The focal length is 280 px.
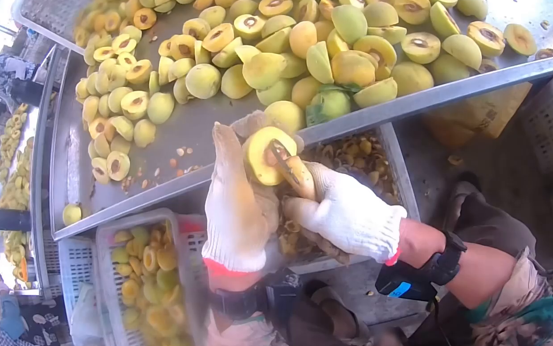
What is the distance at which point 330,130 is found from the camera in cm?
31.4

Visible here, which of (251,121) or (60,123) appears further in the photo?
(60,123)

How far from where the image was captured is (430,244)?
0.207m

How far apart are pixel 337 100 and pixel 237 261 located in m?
0.221

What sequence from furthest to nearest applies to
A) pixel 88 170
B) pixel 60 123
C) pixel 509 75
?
pixel 60 123, pixel 88 170, pixel 509 75

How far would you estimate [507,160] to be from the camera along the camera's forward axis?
55.4 centimetres

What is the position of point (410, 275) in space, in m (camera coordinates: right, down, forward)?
(0.133, 0.102, 0.237)

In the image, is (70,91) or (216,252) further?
(70,91)

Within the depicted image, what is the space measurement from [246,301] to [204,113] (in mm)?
322

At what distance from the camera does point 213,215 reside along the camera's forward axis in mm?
248

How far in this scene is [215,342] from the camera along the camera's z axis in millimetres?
259

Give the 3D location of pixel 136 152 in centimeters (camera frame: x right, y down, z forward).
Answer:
(-28.6, -4.3, 50.7)

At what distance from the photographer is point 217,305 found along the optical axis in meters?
0.258

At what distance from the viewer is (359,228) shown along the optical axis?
0.729 ft

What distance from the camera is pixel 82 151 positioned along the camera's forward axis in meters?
0.594

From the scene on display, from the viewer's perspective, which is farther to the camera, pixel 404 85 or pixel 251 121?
pixel 404 85

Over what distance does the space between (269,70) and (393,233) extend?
26.0cm

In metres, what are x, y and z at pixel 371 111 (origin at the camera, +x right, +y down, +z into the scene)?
(0.109, -0.071, 0.298)

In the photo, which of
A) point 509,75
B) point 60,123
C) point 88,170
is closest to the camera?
point 509,75

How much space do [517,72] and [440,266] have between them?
0.892ft

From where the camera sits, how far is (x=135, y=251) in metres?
0.678

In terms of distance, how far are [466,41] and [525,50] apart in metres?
0.127

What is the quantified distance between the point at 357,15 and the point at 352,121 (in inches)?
5.98
